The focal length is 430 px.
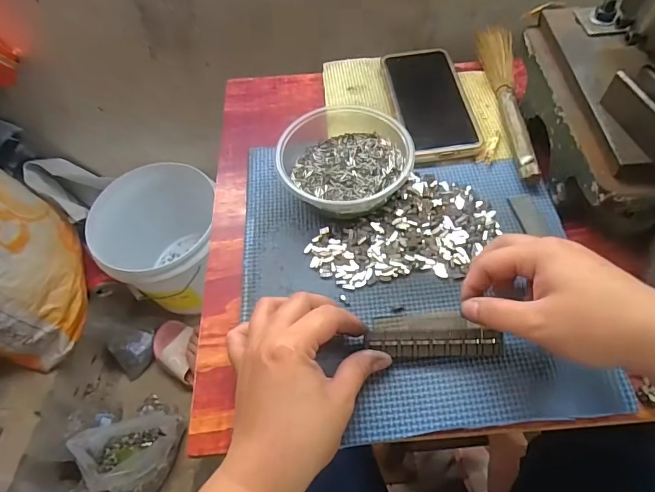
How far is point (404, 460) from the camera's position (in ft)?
2.89

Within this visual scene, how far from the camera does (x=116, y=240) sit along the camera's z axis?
3.398 ft

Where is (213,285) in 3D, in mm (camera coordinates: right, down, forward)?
(-96, 33, 370)

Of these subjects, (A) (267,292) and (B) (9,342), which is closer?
(A) (267,292)

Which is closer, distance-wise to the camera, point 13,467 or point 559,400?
point 559,400

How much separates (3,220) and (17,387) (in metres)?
0.37

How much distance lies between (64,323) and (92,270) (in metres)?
0.12

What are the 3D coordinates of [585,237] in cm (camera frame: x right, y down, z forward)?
(22.3, -0.7, 36.5)

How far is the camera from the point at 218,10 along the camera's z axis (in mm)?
659

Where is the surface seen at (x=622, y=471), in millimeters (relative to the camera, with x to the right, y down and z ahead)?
(258, 197, 367)

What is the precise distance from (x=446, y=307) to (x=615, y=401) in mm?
129

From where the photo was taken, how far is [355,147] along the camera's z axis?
0.40 meters

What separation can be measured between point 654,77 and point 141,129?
90.1cm

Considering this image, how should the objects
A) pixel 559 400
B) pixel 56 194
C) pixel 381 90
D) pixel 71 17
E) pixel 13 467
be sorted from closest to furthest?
pixel 559 400 → pixel 381 90 → pixel 71 17 → pixel 13 467 → pixel 56 194

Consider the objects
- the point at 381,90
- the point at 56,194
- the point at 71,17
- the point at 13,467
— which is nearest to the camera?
the point at 381,90

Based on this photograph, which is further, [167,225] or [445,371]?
[167,225]

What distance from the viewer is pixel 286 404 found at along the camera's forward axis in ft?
0.81

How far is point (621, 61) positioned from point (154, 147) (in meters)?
0.91

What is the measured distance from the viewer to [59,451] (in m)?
0.86

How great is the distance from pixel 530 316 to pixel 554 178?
0.18 m

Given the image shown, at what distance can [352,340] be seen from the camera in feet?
1.07

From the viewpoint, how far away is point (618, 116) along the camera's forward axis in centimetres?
31.9

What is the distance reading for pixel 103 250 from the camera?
3.330 feet
